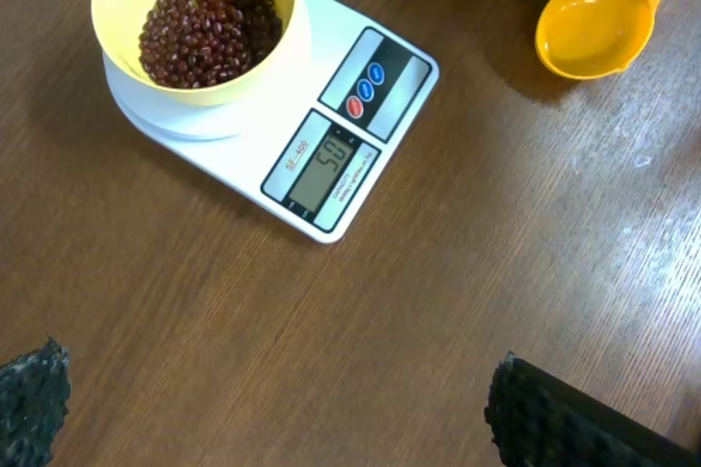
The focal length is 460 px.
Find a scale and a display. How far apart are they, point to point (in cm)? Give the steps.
Scale: pixel (296, 145), depth: about 30.5 cm
Display: pixel (334, 152), depth: about 30.6 cm
Gap across the image: about 2.6 cm
Depth gap = 30.6 - 30.5 = 0.1 cm
Straight-line distance = sqrt(gap across the image^2 + depth gap^2) = sqrt(2.6^2 + 0.1^2) = 2.6 cm
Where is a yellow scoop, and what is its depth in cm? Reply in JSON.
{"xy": [597, 20], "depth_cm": 30.9}
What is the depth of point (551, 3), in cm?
30.7
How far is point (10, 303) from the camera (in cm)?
31.5
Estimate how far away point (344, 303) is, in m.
0.30
